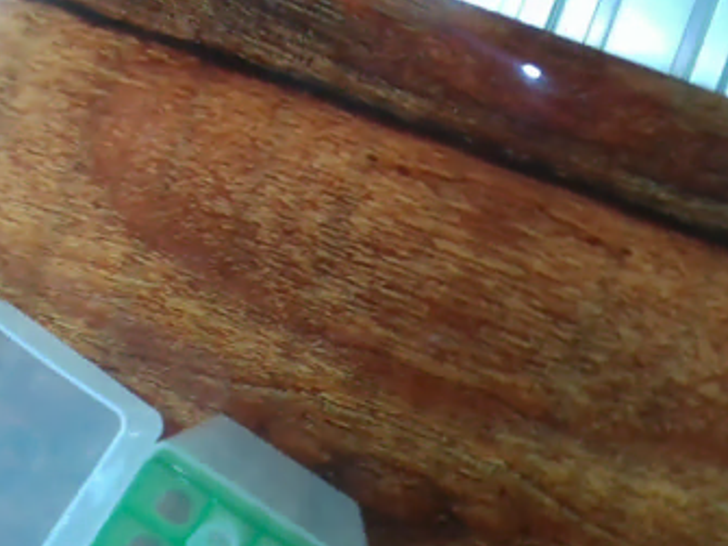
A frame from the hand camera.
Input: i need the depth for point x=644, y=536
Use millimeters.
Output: 436 mm.
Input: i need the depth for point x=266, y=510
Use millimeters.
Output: 305 mm.
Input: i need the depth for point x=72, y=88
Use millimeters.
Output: 441 mm.
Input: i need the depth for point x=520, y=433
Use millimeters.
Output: 438 mm.
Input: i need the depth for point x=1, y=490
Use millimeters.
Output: 431 mm.
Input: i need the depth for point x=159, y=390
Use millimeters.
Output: 437 mm.
